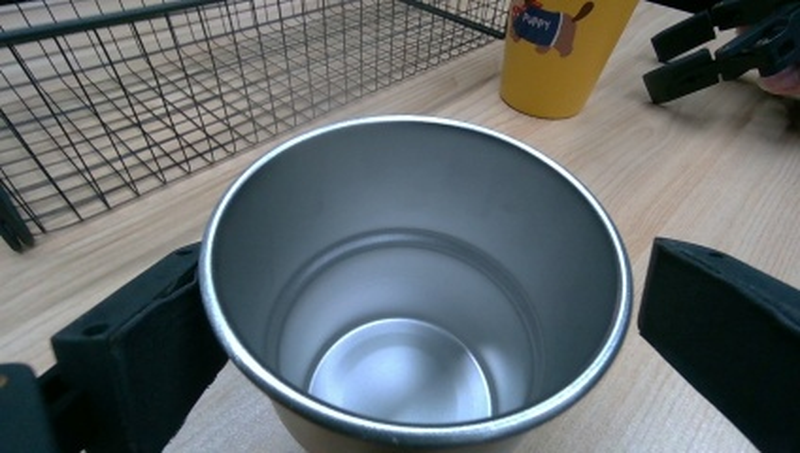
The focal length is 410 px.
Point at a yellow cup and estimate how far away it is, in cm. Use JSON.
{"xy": [563, 36], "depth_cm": 22.9}
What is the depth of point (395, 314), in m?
0.14
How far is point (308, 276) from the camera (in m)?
0.12
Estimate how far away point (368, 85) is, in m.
0.29
